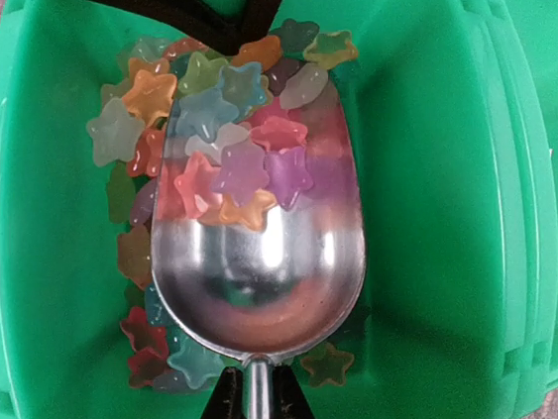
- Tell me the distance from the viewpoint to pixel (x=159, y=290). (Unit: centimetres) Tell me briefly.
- The distance between the lens and pixel (x=159, y=290) is 9.3 centimetres.
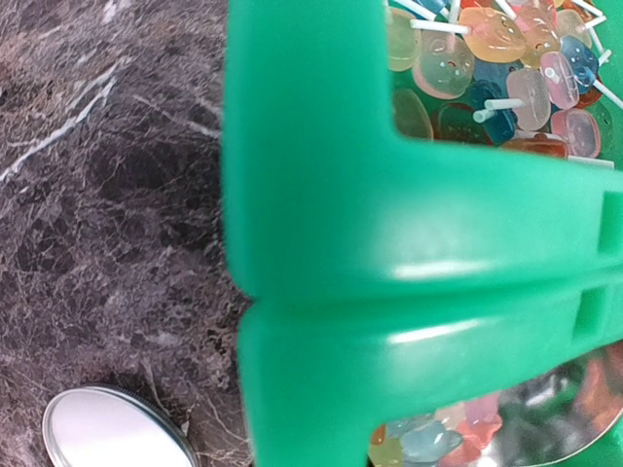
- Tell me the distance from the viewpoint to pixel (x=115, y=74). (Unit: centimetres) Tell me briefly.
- The distance between the lens and pixel (x=115, y=74) is 12.9 centimetres.
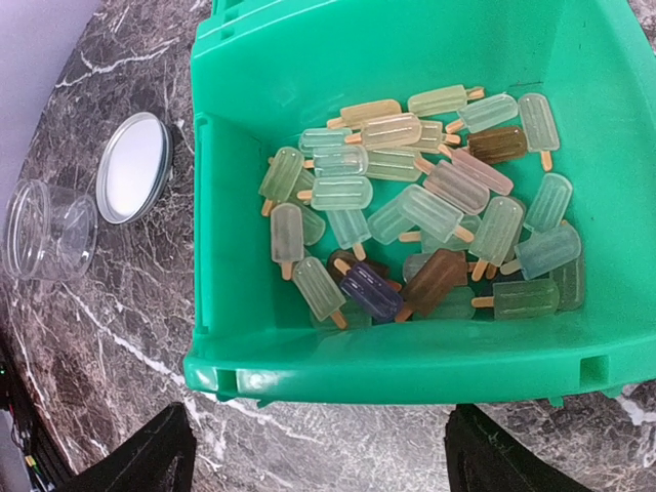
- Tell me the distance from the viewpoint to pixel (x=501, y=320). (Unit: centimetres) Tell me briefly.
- The distance between the lens and pixel (x=501, y=320) is 11.9 centimetres.
